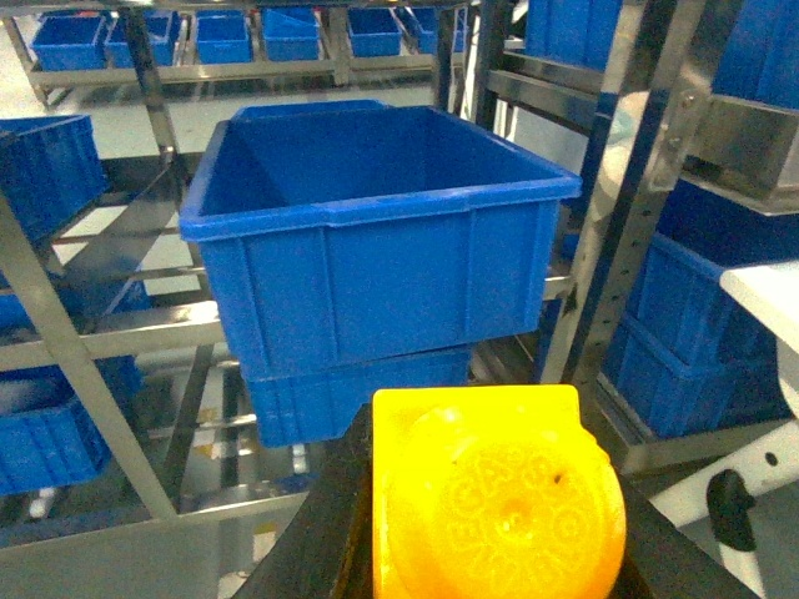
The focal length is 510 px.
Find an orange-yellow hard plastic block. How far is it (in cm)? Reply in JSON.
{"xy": [493, 499], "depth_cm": 6.3}
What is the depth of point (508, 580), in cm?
6.0
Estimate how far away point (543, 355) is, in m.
0.816
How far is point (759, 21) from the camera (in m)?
0.597
